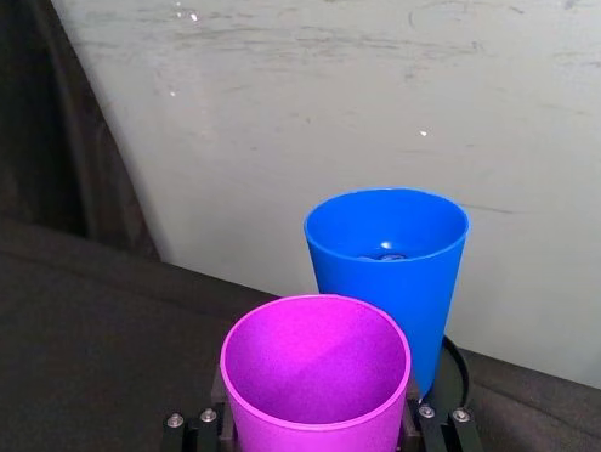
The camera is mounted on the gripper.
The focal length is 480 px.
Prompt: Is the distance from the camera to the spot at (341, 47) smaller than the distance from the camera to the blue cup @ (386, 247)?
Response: No

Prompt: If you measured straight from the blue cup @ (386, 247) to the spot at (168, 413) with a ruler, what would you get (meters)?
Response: Between the blue cup @ (386, 247) and the spot at (168, 413), the distance is 0.200 meters.

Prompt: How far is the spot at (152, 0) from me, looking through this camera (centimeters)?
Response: The spot at (152, 0) is at a depth of 65.9 centimeters.

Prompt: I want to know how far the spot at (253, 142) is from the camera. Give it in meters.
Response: The spot at (253, 142) has a depth from the camera of 0.709 meters.

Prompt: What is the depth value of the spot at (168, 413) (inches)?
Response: The camera sees the spot at (168, 413) at a depth of 13.3 inches.

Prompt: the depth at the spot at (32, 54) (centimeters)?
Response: The camera sees the spot at (32, 54) at a depth of 73.0 centimeters.

